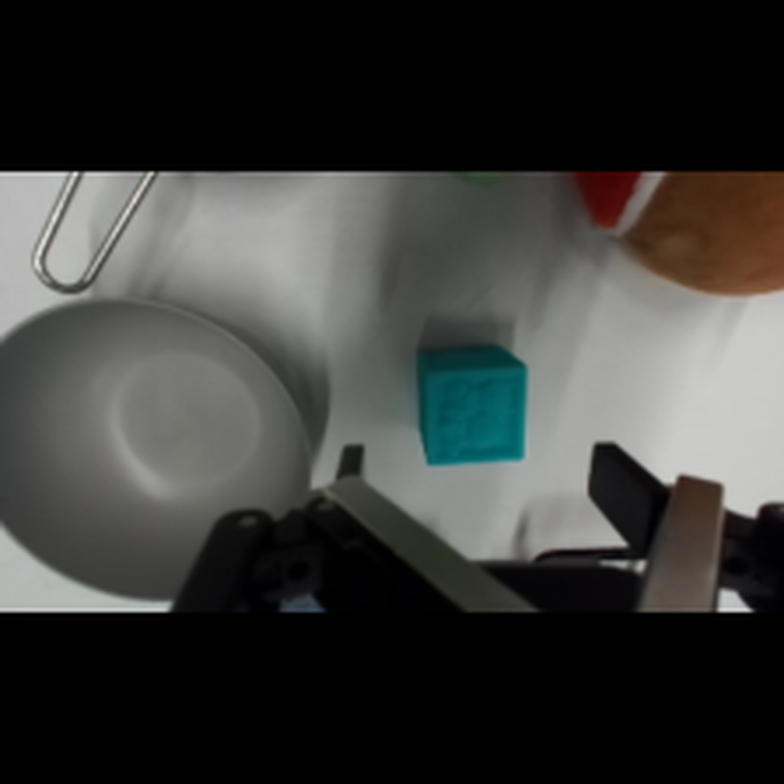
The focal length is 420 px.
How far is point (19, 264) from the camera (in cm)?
24.3
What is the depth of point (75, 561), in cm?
24.6
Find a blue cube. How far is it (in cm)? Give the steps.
Location: (470, 400)
Opposite edges: (420, 409), (525, 402)
Size in the image = √((525 - 420)² + (409 - 402)²) = 105 px
Real size ≈ 5.8 cm
Depth = focal length × real size / size in the image = 420 × 5.8 / 105 = 23.2 cm
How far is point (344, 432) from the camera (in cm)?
28.1
